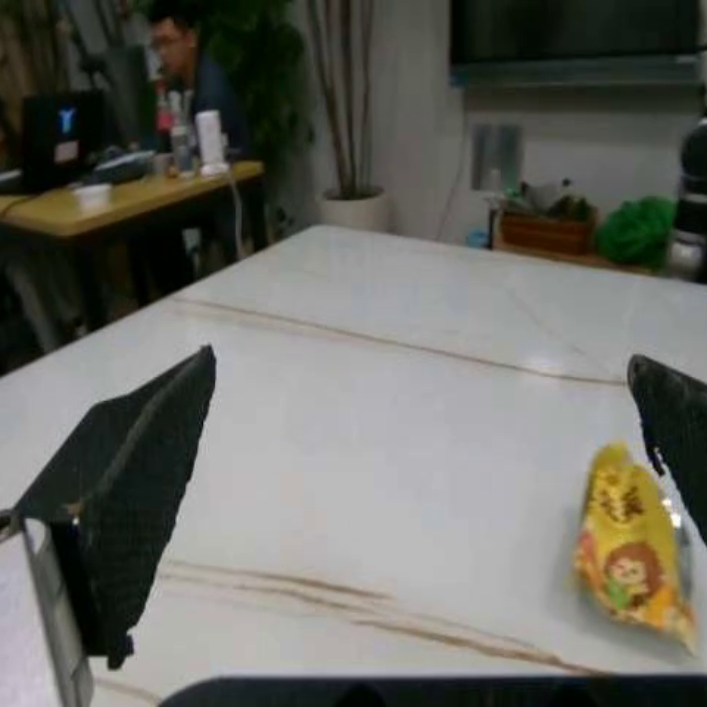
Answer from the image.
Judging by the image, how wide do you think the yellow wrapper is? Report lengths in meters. 0.063
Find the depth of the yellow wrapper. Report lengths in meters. 0.297
